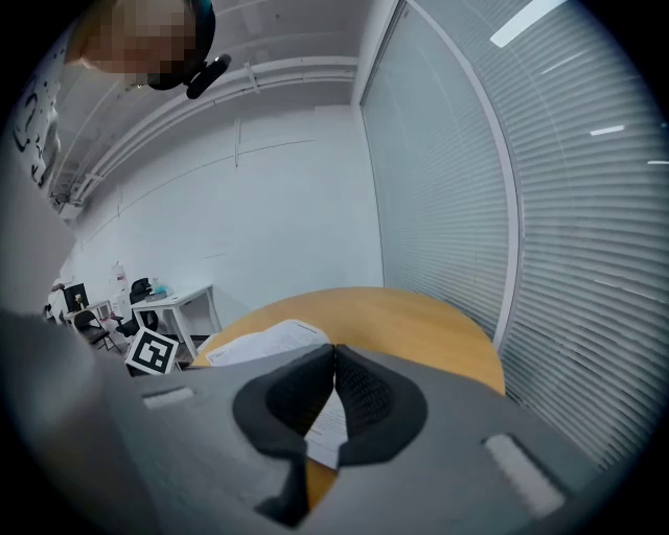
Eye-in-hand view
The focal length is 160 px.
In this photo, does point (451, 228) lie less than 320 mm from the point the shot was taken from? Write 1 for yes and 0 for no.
0
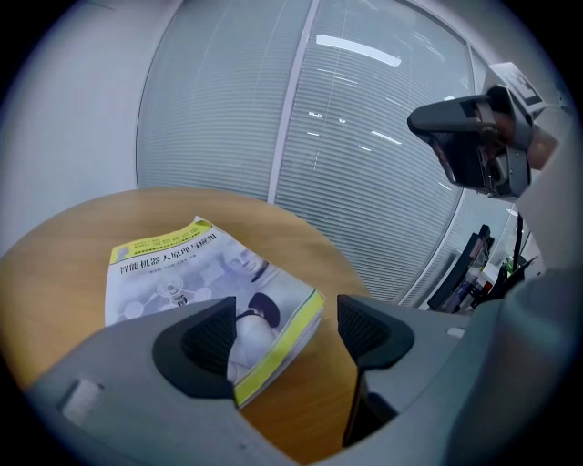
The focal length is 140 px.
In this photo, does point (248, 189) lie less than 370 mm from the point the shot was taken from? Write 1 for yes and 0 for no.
0
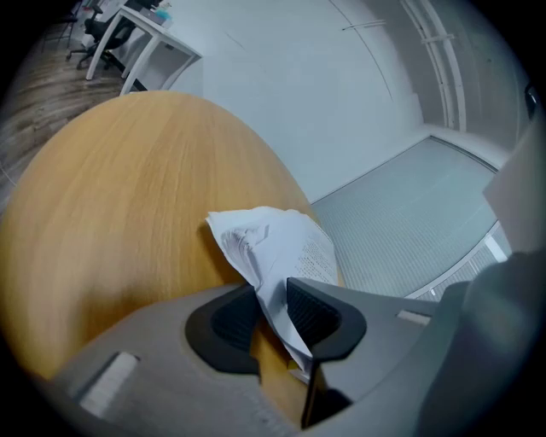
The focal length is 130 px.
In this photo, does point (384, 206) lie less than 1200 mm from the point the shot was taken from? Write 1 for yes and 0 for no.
1
